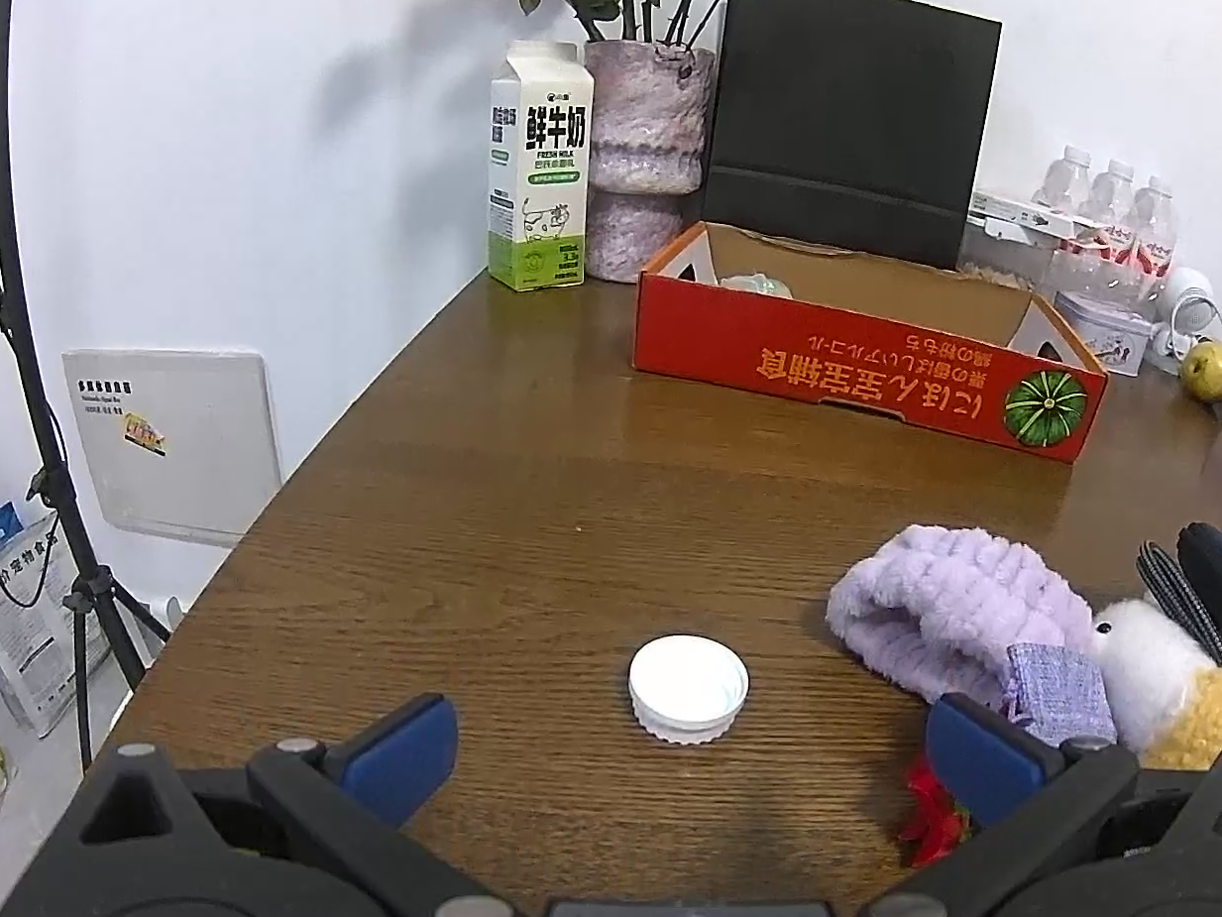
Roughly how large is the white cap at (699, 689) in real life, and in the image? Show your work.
Actual size ≈ 4.1 cm
Endpoints: (627, 689), (748, 689)
Size in pixels = 748 - 627 = 121 px
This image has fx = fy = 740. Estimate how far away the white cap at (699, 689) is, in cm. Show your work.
Depth = focal length × actual size / size in pixels = 740 × 4.1 / 121 = 25.1 cm
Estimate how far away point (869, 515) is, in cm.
38.3
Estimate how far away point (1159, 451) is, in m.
0.529
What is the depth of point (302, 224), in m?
0.755
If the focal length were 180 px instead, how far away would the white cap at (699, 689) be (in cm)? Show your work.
Depth = focal length × actual size / size in pixels = 180 × 4.1 / 121 = 6.1 cm
